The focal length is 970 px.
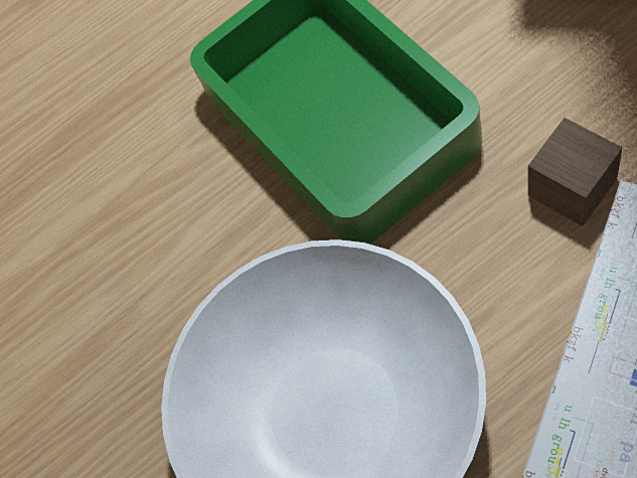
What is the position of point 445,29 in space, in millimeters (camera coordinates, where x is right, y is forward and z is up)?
(73, 561, 121)

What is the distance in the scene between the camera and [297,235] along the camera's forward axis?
52.5 cm

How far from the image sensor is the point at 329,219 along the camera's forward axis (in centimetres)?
50.4

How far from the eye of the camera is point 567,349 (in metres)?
0.430

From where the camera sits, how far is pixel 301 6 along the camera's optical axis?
1.873 ft

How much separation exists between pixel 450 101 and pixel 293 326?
0.473 feet

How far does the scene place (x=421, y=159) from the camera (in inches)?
19.23

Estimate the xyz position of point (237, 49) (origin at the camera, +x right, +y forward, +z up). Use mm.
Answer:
(-47, 561, 109)

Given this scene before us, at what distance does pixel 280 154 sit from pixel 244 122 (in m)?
0.030

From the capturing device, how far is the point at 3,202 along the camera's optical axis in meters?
0.572

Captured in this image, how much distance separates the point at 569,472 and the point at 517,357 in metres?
0.077

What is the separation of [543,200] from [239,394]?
0.605ft

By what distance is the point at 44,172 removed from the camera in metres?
0.575

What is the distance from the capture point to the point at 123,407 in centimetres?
50.4

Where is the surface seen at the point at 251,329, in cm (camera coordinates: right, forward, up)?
(-3.4, 48.9, -4.6)

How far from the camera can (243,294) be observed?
48.2 cm
